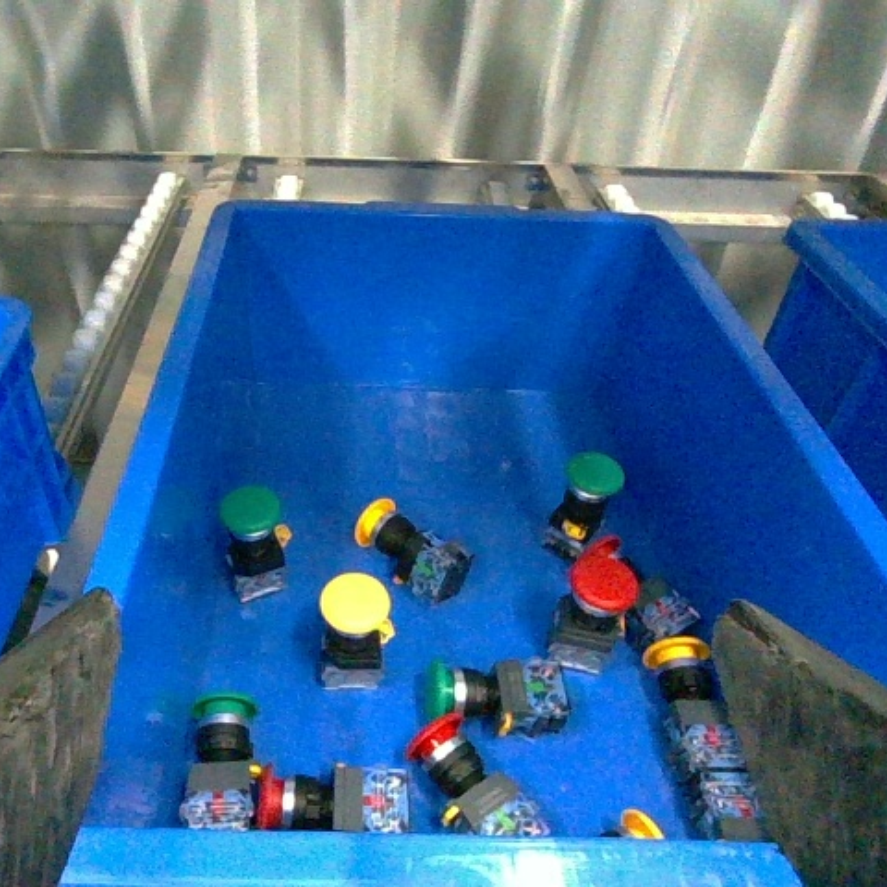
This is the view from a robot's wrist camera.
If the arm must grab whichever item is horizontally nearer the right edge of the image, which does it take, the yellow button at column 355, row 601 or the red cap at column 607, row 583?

The red cap.

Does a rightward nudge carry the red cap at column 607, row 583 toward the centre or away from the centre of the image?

Away from the centre.

